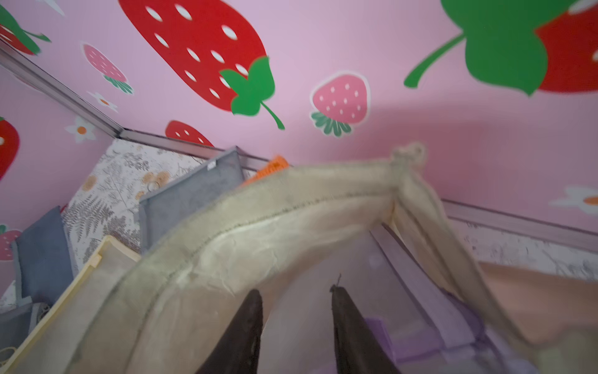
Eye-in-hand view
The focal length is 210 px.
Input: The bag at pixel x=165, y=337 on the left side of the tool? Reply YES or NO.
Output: YES
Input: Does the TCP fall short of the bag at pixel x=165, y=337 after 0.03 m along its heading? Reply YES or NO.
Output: NO
